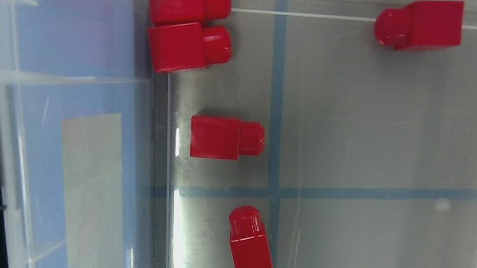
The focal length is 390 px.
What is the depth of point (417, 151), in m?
0.336
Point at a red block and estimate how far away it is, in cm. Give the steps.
Position in the image: (250, 246)
Edges: (231, 246), (267, 239)
Size in the image = sqrt((267 - 231)^2 + (246 - 239)^2) = 37 px
True size: about 3.0 cm
Depth = focal length * true size / size in the image = 390 * 3.0 / 37 = 31.6 cm
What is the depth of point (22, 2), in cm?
14.6
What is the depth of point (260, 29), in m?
0.305
